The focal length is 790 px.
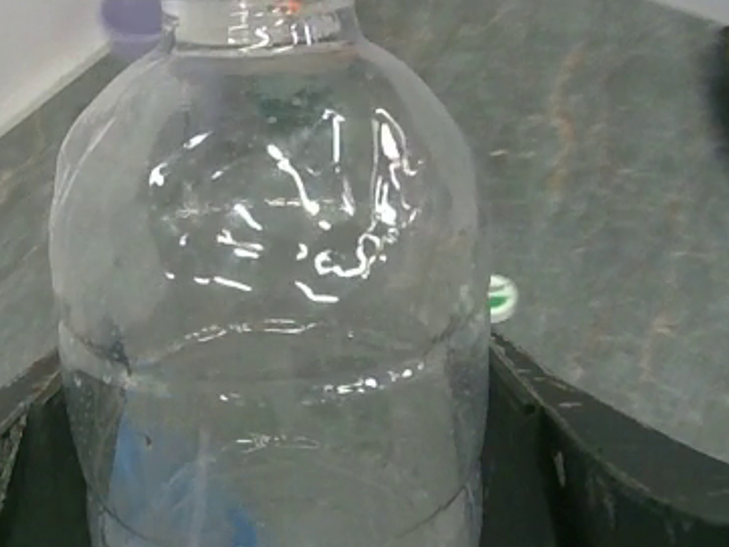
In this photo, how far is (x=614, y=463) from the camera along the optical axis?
0.281ft

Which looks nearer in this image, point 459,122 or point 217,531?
point 217,531

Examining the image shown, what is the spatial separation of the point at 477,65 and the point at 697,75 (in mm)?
178

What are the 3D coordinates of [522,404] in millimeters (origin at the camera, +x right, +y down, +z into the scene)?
(21, 17, 108)

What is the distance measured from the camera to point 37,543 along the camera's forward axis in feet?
0.308

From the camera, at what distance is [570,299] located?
555mm

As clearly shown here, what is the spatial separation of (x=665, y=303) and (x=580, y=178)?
119 millimetres

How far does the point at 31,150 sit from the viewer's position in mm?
677

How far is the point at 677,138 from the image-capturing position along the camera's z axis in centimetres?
62.7

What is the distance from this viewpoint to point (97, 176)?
91mm

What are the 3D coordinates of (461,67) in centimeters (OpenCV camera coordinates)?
(8.4, -18.0, 69.1)

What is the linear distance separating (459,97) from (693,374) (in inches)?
11.42

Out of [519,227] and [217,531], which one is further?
[519,227]

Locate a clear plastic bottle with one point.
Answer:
(269, 338)

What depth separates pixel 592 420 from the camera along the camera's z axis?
99 millimetres

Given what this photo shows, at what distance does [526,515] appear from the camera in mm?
107

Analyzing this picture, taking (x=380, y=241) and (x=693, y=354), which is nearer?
(x=380, y=241)

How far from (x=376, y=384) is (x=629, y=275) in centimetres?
50.6
